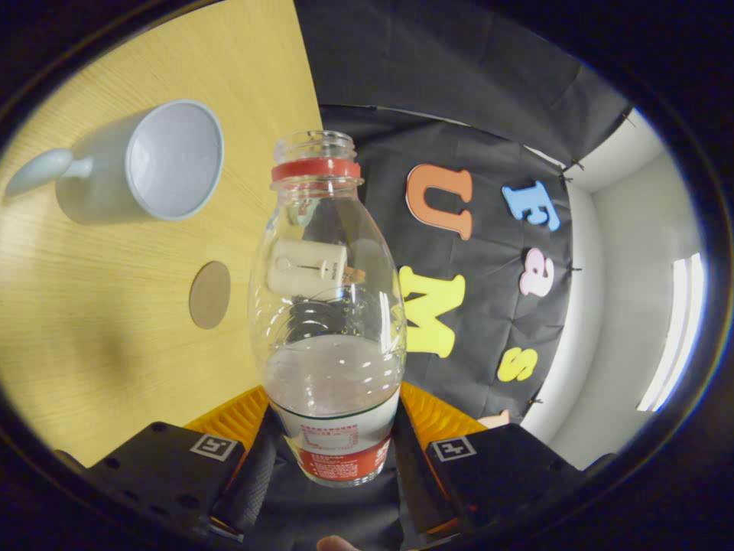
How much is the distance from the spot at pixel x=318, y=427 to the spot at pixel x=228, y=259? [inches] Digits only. 13.9
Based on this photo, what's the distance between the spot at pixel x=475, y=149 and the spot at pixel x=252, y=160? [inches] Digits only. 41.2
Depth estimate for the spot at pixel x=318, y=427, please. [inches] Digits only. 3.3
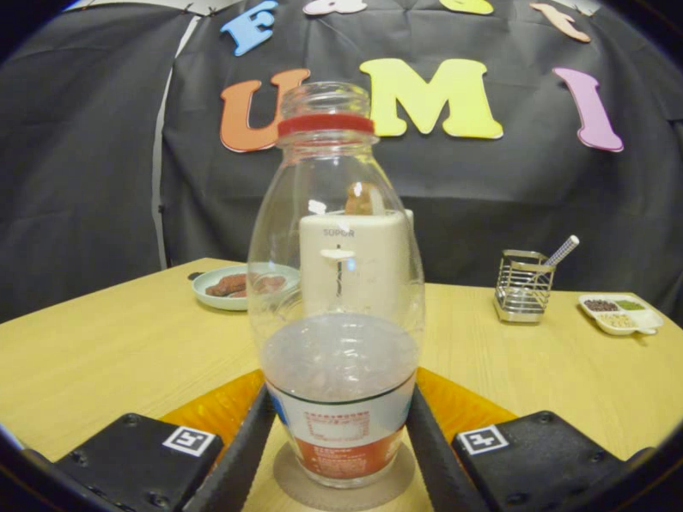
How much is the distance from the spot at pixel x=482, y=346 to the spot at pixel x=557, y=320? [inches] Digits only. 6.3
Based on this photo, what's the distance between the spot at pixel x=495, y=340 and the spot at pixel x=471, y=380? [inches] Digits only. 3.5
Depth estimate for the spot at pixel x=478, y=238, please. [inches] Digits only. 21.2
